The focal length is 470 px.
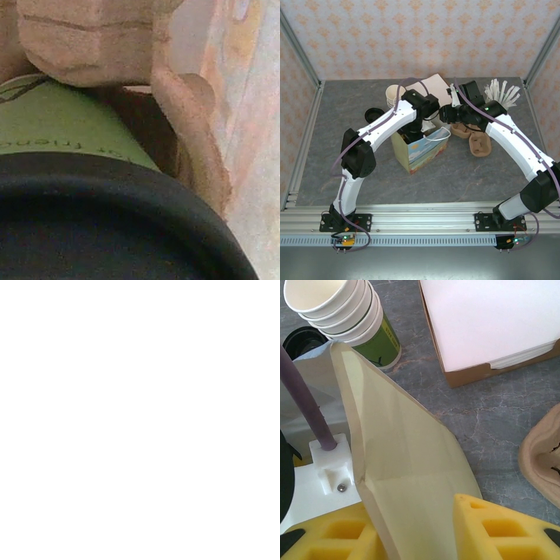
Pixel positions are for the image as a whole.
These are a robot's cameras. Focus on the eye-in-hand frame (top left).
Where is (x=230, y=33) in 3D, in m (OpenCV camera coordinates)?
(0.033, -0.040, 0.193)

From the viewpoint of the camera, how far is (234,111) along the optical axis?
0.687ft

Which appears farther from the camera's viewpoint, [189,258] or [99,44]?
[99,44]

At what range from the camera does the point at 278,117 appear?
215mm

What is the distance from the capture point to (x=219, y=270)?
8.9 centimetres

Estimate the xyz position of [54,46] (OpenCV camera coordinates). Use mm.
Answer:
(-23, -25, 126)

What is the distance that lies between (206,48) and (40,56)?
0.278 feet

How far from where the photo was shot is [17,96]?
125mm

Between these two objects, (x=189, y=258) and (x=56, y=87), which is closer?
(x=189, y=258)

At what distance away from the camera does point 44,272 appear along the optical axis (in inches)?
2.55

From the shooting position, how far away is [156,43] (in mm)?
117

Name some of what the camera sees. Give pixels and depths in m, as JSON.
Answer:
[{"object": "pulp carrier", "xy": [94, 7], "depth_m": 0.117}, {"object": "takeout coffee", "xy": [48, 258], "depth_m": 0.067}]

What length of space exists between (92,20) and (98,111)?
23mm

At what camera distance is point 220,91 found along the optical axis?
204 mm

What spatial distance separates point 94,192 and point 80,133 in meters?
0.028

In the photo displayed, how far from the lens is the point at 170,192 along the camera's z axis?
82 millimetres

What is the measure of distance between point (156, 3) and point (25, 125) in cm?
4.2
